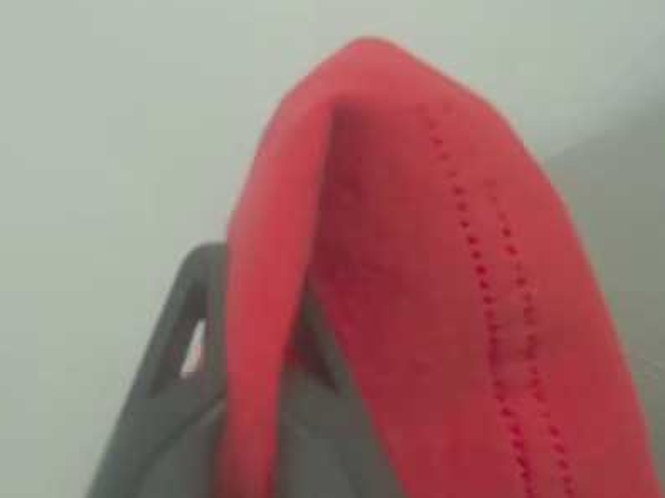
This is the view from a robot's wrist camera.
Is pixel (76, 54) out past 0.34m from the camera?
yes
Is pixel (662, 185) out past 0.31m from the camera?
yes
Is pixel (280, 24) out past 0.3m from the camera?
yes
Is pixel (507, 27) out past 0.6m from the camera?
yes
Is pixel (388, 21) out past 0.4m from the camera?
yes
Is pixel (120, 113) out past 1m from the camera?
no
